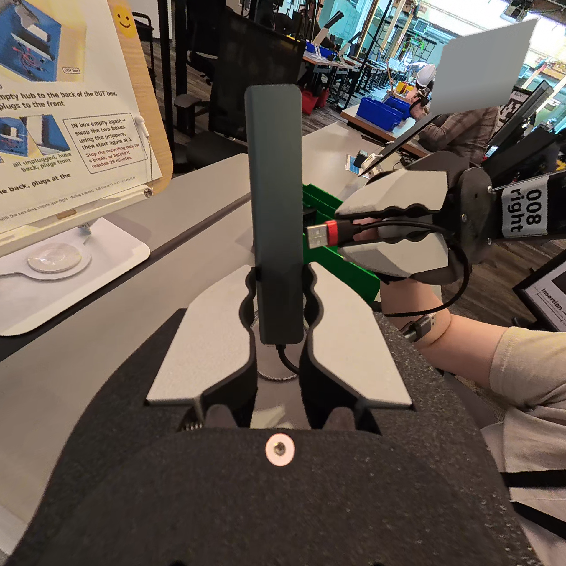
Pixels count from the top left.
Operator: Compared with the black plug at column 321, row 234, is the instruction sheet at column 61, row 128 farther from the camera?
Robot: yep
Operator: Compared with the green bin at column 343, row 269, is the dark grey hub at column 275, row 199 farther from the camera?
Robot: nope
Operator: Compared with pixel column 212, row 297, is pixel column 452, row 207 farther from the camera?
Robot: yep
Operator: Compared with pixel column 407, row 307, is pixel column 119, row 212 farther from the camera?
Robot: yep
